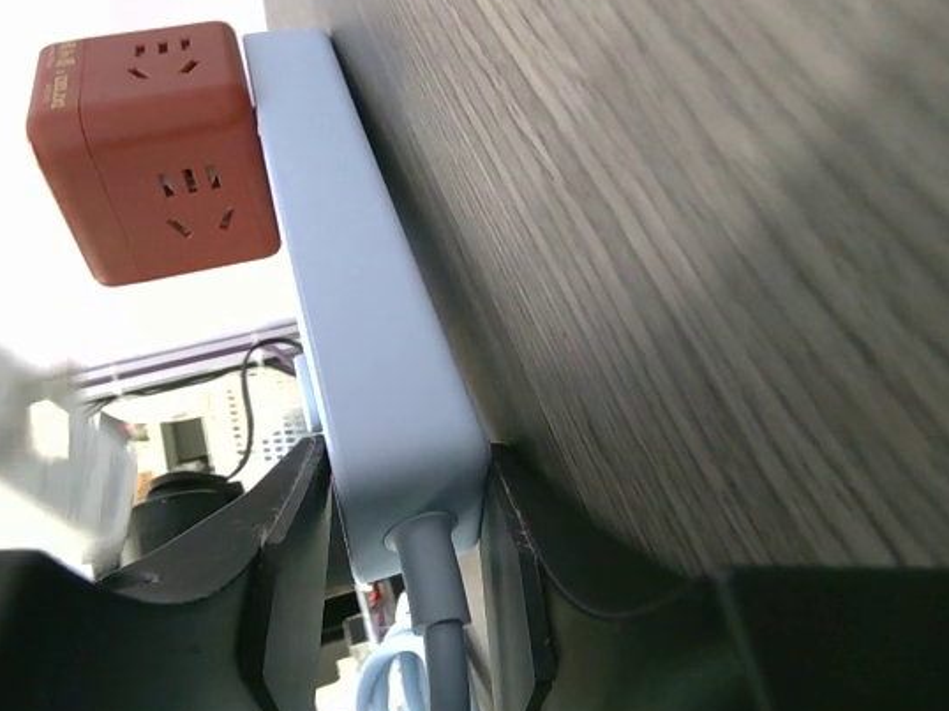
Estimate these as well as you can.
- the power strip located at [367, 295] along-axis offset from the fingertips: 0.6 inches.
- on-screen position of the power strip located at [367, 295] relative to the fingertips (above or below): Above.
